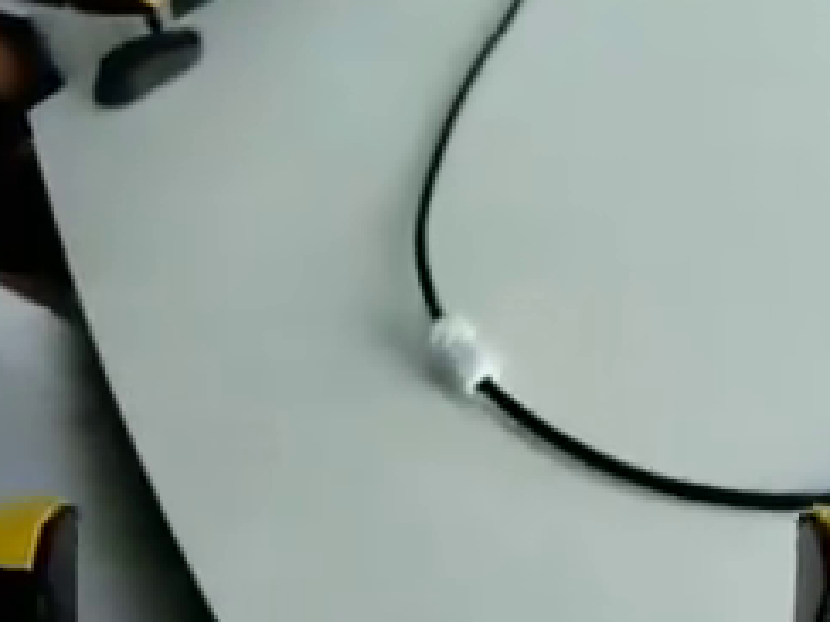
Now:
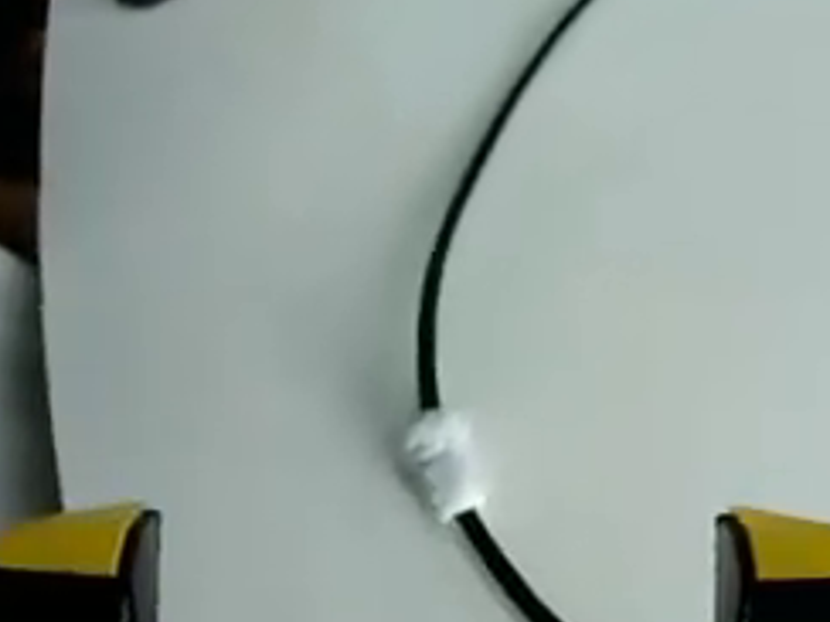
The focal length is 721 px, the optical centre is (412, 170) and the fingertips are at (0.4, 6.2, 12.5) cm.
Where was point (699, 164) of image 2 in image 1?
[606, 128]
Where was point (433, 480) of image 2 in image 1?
[453, 366]
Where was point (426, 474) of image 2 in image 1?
[447, 363]
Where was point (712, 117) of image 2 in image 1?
[611, 95]
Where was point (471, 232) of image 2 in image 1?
[440, 204]
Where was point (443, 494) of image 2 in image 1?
[463, 374]
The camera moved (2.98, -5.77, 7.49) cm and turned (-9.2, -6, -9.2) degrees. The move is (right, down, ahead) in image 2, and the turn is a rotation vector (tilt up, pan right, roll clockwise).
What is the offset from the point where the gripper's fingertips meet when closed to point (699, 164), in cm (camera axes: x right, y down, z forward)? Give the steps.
Match in image 1: (606, 128)
Lens distortion: small
Corrected for the turn = (606, 128) rotated by (9.2, 6, 9.2) degrees = (708, 47)
Shift in y = 47 - 164 = -117 px
Pixels from centre = 47 - 170 = -123 px
Depth = (focal length * move down - pixels from centre * move ahead) / shift = (721 * (-5.77) - (-123) * 7.49) / (-117) = (-4160.17 - (-921.27)) / (-117) = -3238.9 / (-117) = 27.7 cm
Right of the camera ~ 11.6 cm
Down from the camera ~ -0.2 cm
Offset = (right, down, depth) - fingertips = (11.6, -0.2, 27.7) - (0.4, 6.2, 12.5) = (11.2, -6.4, 15.2) cm
Would closing now pinch that exact spot? no
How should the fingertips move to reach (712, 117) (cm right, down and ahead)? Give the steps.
Match in image 1: (611, 95)
Lens distortion: large, but it mostly cancels out here
Corrected for the turn = (611, 95) rotated by (9.2, 6, 9.2) degrees = (721, 12)
Shift in y = 12 - 117 = -105 px
Pixels from centre = 12 - 170 = -158 px
Depth = (focal length * move down - pixels from centre * move ahead) / shift = (721 * (-5.77) - (-158) * 7.49) / (-105) = (-4160.17 - (-1183.42)) / (-105) = -2976.75 / (-105) = 28.4 cm
Right of the camera ~ 12.6 cm
Down from the camera ~ -2.2 cm
Offset = (right, down, depth) - fingertips = (12.6, -2.2, 28.4) - (0.4, 6.2, 12.5) = (12.2, -8.4, 15.9) cm
Would closing now pinch that exact spot? no
